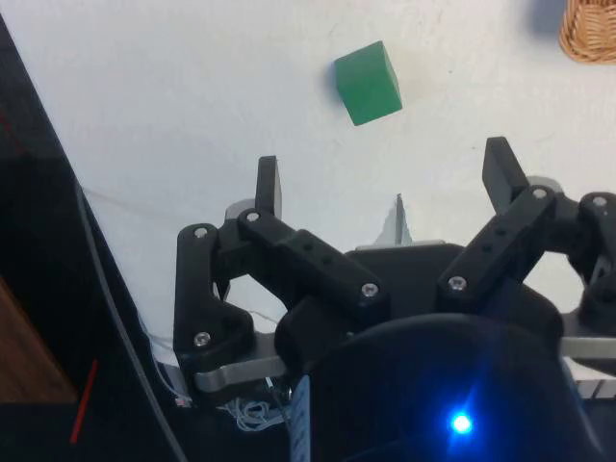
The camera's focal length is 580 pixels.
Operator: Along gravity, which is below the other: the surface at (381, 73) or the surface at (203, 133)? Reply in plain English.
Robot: It's the surface at (203, 133).
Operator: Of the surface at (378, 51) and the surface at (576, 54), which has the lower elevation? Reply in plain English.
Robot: The surface at (378, 51) is lower.
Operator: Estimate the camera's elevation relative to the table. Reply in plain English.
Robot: It's 532 mm up.
